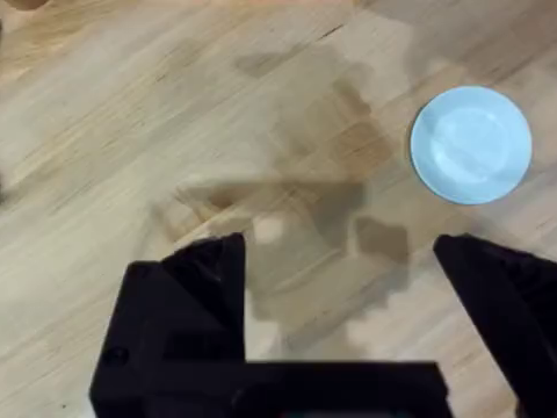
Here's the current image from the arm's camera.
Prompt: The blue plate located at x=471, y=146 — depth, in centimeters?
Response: The blue plate located at x=471, y=146 sits about 41.1 centimeters away.

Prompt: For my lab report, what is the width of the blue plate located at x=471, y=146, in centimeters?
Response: Around 11.7 centimeters, I'd say.

